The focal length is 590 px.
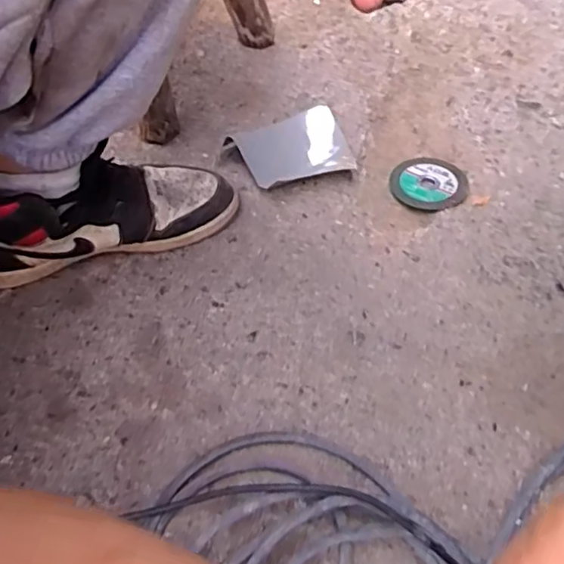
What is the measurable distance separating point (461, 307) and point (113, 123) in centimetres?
36.4

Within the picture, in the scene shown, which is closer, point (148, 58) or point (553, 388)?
point (148, 58)

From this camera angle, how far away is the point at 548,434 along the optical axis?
51.4 centimetres

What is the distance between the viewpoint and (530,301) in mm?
591

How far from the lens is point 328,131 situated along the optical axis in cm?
69.3

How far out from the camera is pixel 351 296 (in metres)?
0.59

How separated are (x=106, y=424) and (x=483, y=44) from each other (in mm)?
693

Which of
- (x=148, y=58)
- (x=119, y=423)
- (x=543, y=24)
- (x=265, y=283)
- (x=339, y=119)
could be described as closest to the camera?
(x=148, y=58)

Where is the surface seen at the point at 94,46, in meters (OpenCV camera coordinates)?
(-0.125, -0.157, 0.395)

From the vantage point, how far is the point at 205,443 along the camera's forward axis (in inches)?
19.92

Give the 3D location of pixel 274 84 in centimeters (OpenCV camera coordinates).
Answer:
(-0.9, -25.0, 74.9)

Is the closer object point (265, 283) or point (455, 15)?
point (265, 283)

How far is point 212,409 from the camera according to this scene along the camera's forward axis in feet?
1.73

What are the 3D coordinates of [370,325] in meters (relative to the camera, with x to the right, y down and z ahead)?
(0.085, 0.042, 0.570)

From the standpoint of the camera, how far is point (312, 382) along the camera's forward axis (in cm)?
54.1

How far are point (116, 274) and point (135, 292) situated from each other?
3.0cm

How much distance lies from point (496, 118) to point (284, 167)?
28.0cm

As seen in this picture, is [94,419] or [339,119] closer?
[94,419]

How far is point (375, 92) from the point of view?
75.6cm

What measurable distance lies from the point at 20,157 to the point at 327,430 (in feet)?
1.12

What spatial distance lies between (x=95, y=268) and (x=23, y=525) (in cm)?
42.1

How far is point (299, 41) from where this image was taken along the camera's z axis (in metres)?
0.81

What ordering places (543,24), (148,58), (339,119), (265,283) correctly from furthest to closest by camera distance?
(543,24) → (339,119) → (265,283) → (148,58)
